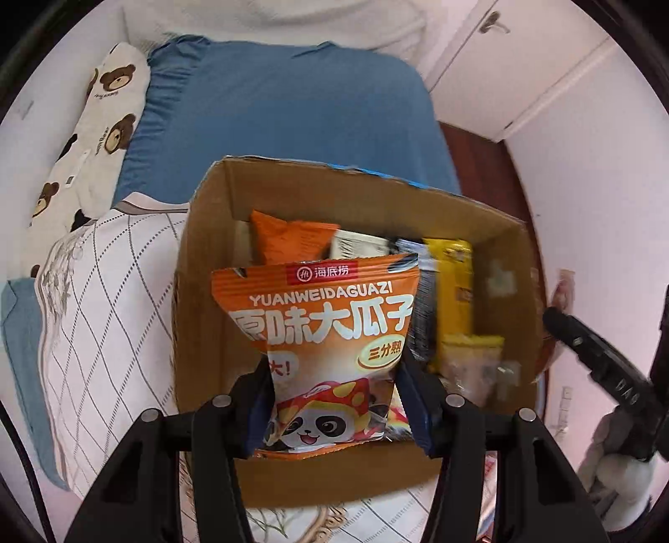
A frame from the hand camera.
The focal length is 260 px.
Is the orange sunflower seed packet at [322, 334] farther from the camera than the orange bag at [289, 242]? no
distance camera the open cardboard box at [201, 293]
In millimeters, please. 171 mm, roughly.
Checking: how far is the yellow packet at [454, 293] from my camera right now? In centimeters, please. Around 26.2 cm.
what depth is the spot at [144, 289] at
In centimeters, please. I'd say 21.5 cm.
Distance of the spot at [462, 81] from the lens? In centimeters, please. It's roughly 106.2 cm from the lens.
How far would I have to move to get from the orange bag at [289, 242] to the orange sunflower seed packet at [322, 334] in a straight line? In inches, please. About 5.8 in apart.
